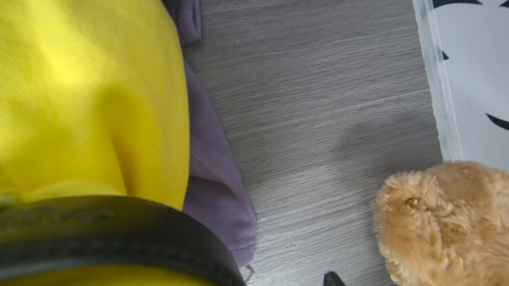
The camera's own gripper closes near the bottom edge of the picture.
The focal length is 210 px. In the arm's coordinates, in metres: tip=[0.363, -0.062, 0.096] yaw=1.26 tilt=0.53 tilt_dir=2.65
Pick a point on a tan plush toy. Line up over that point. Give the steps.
Tan plush toy: at (473, 249)
Going straight down, the gripper lands at: (268, 232)
Error right in the picture ≈ 0.110 m
Error up in the picture ≈ 0.008 m (as if seen from straight overhead; perspective puts the point's pixel below the landing spot)
Picture right, in the arm's axes = (cos(yaw), sin(yaw)) = (cos(1.26), sin(1.26)) = (0.306, 0.952)
Picture up, in the arm's axes = (-sin(yaw), cos(yaw)) = (-0.952, 0.306)
Move = error right × picture right + error up × picture up = 0.110 × (0.306, 0.952) + 0.008 × (-0.952, 0.306) = (0.026, 0.107) m
Goal = tip + move = (0.363, -0.062) + (0.026, 0.107) = (0.389, 0.045) m
Length of the move = √(0.026² + 0.107²) = 0.110 m
Lined up before moving (within 0.02 m)? 0.110 ≥ 0.02, so no
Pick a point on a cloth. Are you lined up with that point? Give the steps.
Cloth: at (71, 88)
Going straight down, the gripper lands at: (268, 232)
Error right in the picture ≈ -0.083 m
Error up in the picture ≈ 0.076 m
Picture right, in the arm's axes = (cos(yaw), sin(yaw)) = (cos(1.26), sin(1.26)) = (0.306, 0.952)
Picture up, in the arm's axes = (-sin(yaw), cos(yaw)) = (-0.952, 0.306)
Move = error right × picture right + error up × picture up = -0.083 × (0.306, 0.952) + 0.076 × (-0.952, 0.306) = (-0.098, -0.056) m
Goal = tip + move = (0.363, -0.062) + (-0.098, -0.056) = (0.265, -0.118) m
Length of the move = √((-0.098)² + (-0.056)²) = 0.113 m
Lined up (within 0.02 m)? 0.113 ≥ 0.02, so no
